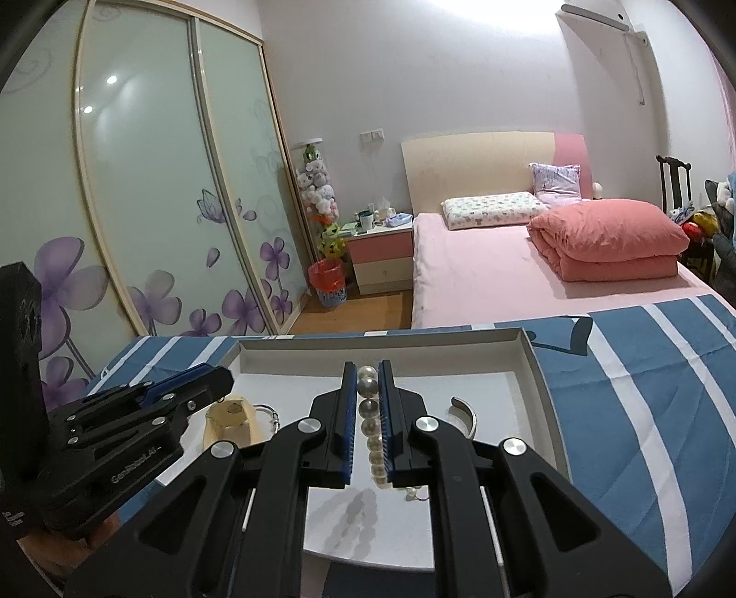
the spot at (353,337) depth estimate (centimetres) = 29.2
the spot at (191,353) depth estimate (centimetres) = 39.0
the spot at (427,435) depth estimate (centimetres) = 6.9
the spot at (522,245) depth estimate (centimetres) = 122.2
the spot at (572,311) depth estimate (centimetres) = 74.2
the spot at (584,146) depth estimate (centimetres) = 144.5
